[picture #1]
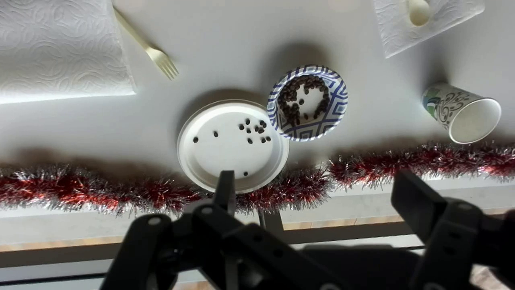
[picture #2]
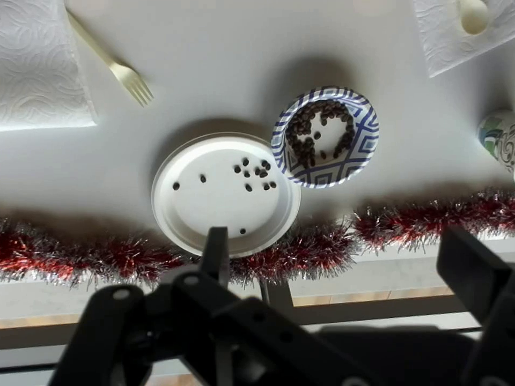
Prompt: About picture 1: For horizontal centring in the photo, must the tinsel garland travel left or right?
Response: Left

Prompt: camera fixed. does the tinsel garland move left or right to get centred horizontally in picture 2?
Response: Left

